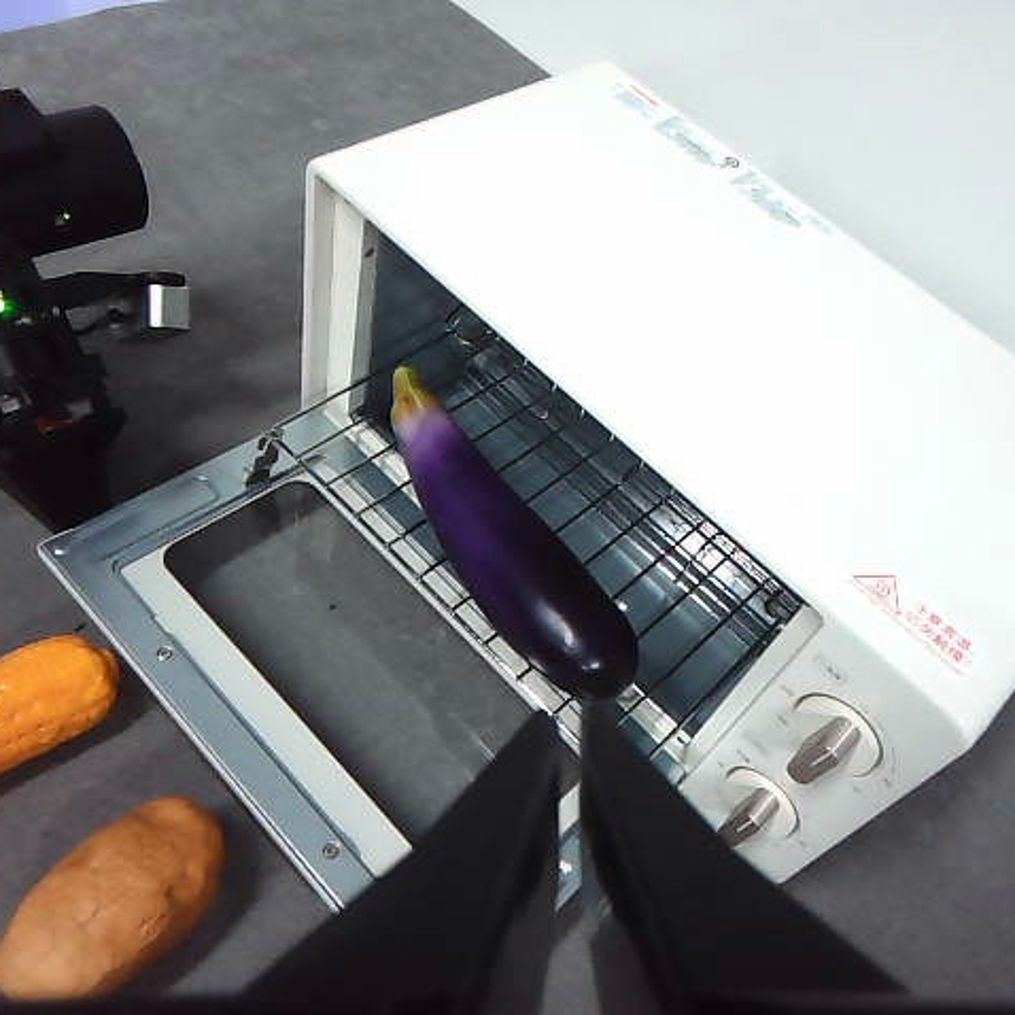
Operator: How far is the eggplant from where the picture was taken?
[a] 0.10 m
[b] 0.84 m
[c] 0.41 m
[d] 0.20 m
Robot: c
Operator: I'm curious how wide the eggplant is.
[a] 0.06 m
[b] 0.04 m
Robot: b
